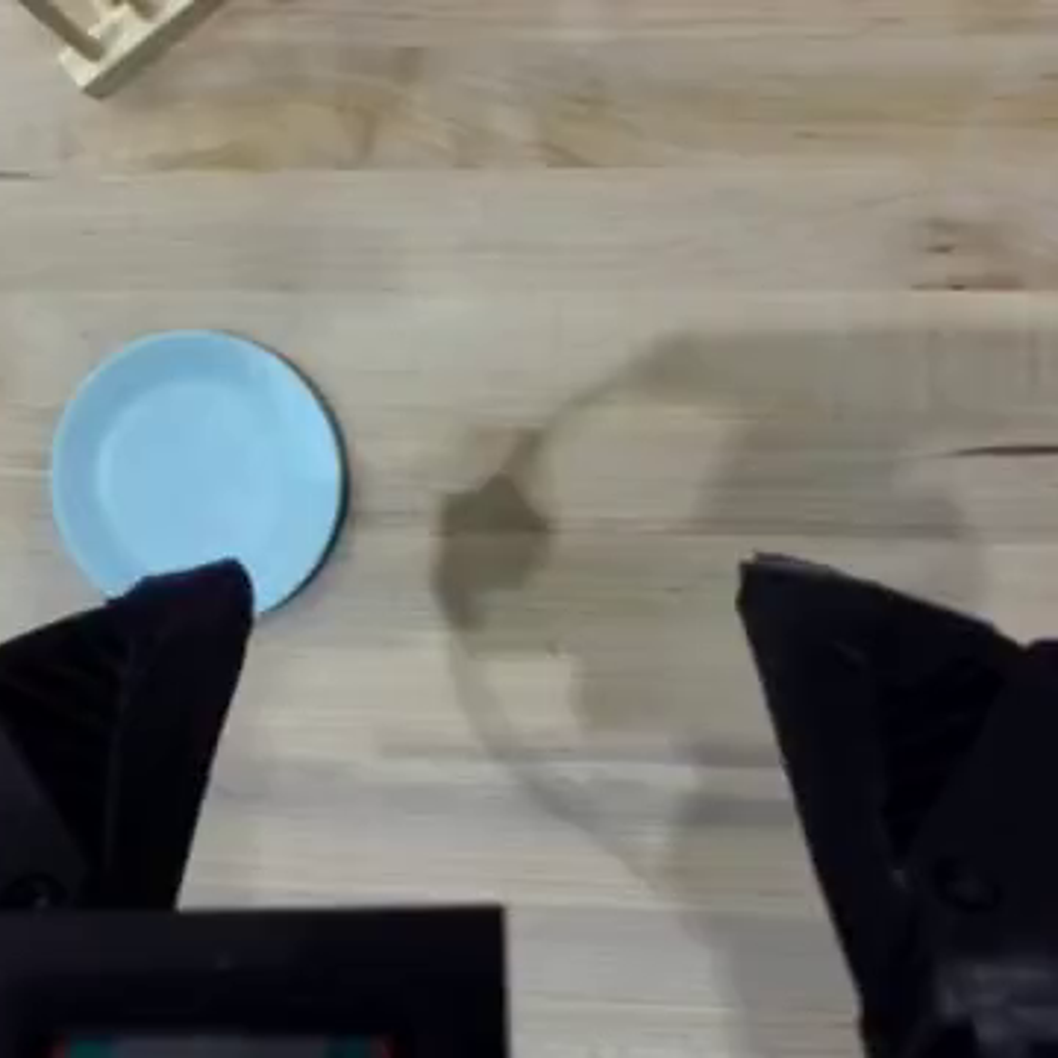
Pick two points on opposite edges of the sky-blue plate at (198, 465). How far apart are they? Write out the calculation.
Real size ≈ 11.7 cm
Edges: (52, 450), (347, 485)
Size in pixels = √((347 − 52)² + (485 − 450)²) = 297 px
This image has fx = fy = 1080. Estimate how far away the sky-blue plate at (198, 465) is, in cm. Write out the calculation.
Distance = focal length × real size / size in pixels = 1080 × 11.7 / 297 = 42.5 cm
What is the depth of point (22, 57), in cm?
41.7
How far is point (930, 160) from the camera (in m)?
0.390
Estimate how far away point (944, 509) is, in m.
0.397
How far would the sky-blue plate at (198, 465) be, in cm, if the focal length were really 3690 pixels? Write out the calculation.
Distance = focal length × real size / size in pixels = 3690 × 11.7 / 297 = 145.4 cm
